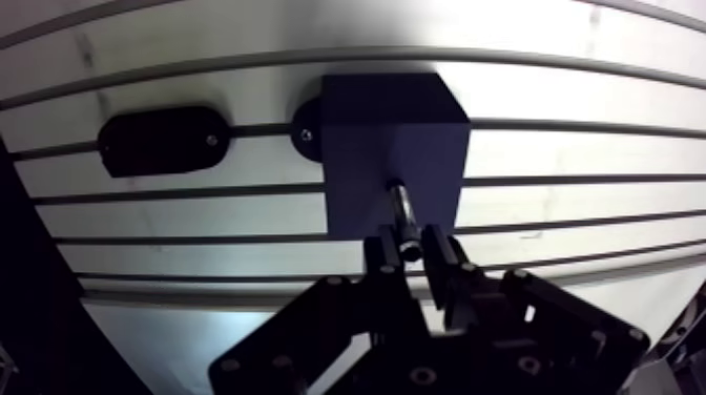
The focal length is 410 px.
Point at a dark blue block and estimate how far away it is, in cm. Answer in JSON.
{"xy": [391, 158], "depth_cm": 20.0}
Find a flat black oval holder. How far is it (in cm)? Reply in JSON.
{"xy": [161, 140], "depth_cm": 25.4}
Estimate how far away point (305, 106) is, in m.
0.252
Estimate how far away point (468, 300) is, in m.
0.115
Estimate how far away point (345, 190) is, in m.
0.212
